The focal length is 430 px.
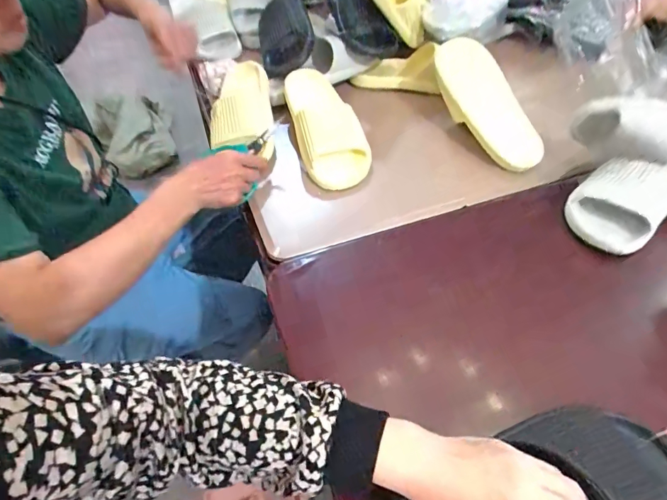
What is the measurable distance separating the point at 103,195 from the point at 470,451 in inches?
27.40

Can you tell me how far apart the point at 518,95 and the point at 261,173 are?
0.572 meters

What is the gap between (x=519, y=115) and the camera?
699 mm

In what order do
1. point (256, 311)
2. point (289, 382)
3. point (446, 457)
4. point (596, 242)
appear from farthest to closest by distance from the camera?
point (256, 311) > point (596, 242) > point (289, 382) > point (446, 457)

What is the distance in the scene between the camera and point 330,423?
1.072 feet

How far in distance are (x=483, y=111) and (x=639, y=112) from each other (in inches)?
8.81

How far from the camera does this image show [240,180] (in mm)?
601

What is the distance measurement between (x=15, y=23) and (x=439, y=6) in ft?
2.265

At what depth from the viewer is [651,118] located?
1.864ft

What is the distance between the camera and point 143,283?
0.903 m

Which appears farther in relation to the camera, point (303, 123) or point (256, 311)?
point (256, 311)

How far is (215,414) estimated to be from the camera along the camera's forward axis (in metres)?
0.333

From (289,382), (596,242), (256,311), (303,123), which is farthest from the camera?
(256,311)

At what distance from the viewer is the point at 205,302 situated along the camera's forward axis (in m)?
0.920

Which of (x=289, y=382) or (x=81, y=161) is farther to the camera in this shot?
(x=81, y=161)

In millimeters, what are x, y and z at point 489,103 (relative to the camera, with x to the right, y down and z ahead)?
(264, -248, 722)

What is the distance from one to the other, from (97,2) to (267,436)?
34.06 inches

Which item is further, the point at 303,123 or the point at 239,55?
the point at 239,55

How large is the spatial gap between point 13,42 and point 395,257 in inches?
21.89

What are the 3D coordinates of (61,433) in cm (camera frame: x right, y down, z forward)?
(-15.6, 10.5, 24.4)

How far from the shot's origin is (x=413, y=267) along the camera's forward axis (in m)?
0.591

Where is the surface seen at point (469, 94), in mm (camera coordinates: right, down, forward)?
(234, -268, 734)

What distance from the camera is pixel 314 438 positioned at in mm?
318
